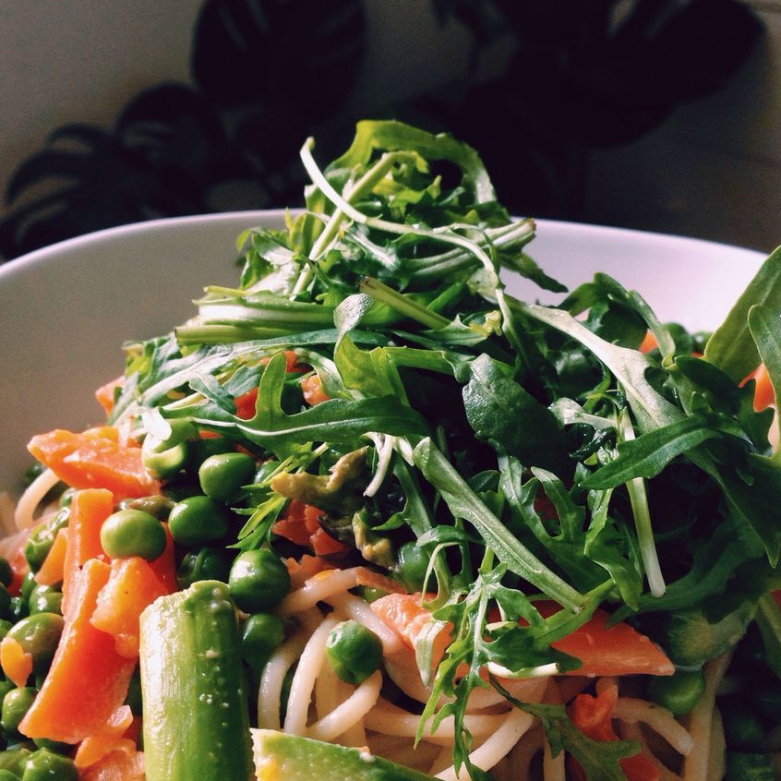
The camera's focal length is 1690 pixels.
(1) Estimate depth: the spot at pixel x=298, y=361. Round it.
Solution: approx. 29 cm
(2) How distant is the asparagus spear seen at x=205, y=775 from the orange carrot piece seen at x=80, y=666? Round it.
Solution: approx. 3 cm
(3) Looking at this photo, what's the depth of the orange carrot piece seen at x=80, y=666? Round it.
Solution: approx. 27 cm
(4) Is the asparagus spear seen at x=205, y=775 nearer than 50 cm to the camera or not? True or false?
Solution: true
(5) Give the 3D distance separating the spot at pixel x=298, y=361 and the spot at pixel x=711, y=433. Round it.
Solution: approx. 7 cm
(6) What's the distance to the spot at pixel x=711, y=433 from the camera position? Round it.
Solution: approx. 25 cm
